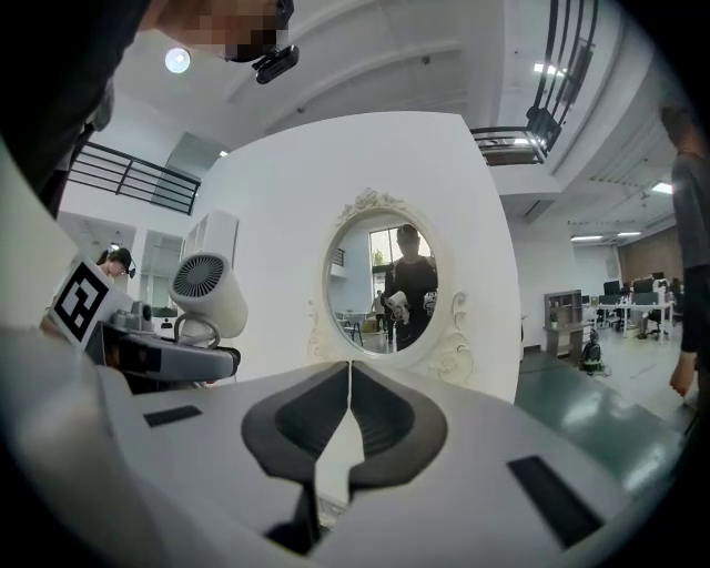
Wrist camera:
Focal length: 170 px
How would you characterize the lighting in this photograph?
Bright and mostly even indoor lighting.

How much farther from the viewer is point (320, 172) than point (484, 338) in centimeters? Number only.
38.8

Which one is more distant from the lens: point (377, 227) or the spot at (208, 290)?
point (377, 227)

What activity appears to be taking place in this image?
A person appears to be operating a hand-held gripper in front of a mirror, although the precise goal is not evident.

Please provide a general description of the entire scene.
The wide-angle view shows a bright indoor space with a white panel bearing an oval mirror in an ornate cream frame, in which a person in dark clothing is reflected. Gripper jaws with dark pads occupy the foreground, and a white fan-like device and a black-and-white square marker are visible to the left. Several people, desks and black railings on an upper level can be seen around the room.

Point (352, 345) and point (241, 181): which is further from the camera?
point (241, 181)

